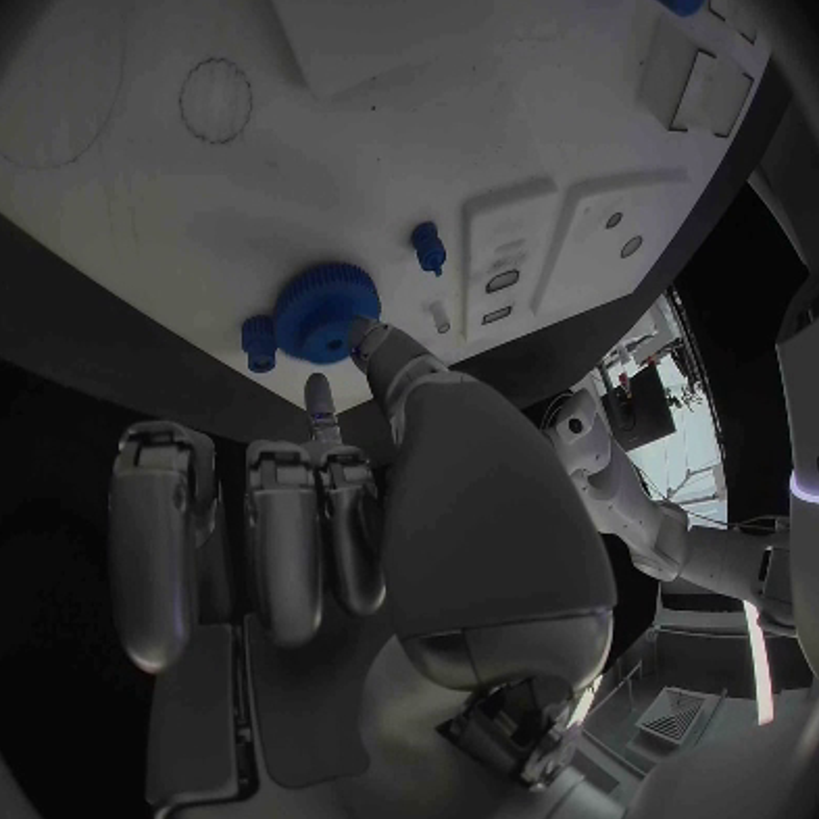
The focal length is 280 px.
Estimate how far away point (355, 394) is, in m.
0.285
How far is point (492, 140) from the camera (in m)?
0.090
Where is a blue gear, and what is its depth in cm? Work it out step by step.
Position in the image: (315, 311)
Edges: (289, 353), (359, 269)
Size in the image = sqrt((359 - 289)^2 + (353 - 269)^2) = 109 px
Actual size: about 5.4 cm
Depth = focal length * actual size / size in the image = 280 * 5.4 / 109 = 13.9 cm
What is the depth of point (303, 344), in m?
0.146
